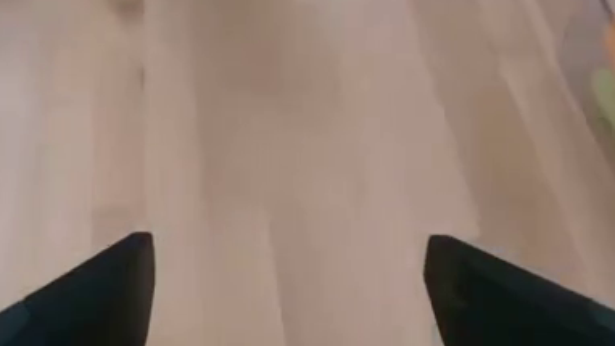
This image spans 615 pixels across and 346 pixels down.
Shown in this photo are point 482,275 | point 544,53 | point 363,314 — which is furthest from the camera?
point 544,53

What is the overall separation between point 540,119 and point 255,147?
8.05 inches

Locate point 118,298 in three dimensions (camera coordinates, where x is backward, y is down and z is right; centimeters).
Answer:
(-8.0, 2.0, -3.0)

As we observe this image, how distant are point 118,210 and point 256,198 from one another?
112 millimetres

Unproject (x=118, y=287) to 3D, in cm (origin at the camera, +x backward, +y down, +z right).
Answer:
(-8.0, 1.8, -3.0)

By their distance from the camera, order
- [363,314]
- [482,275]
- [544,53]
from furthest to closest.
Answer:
[544,53]
[363,314]
[482,275]

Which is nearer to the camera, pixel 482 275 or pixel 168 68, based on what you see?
pixel 482 275

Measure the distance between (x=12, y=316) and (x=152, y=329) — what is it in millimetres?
311

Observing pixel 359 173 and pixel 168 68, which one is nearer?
pixel 359 173

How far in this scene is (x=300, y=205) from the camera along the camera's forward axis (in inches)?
14.95

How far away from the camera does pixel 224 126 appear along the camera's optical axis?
1.371ft

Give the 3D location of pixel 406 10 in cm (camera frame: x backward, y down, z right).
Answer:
(-44.1, -13.4, 8.0)

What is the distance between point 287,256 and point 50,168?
0.733 feet

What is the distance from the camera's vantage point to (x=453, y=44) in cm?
42.0

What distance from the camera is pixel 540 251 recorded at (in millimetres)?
344

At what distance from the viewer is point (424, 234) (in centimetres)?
35.9

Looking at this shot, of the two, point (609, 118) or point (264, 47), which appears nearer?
point (609, 118)

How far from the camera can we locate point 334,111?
0.409 meters

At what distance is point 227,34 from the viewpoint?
0.459m

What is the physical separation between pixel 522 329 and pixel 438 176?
301 millimetres

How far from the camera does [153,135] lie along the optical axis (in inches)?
16.69

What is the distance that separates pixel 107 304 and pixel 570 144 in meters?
0.363

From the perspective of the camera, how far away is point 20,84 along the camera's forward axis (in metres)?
0.472
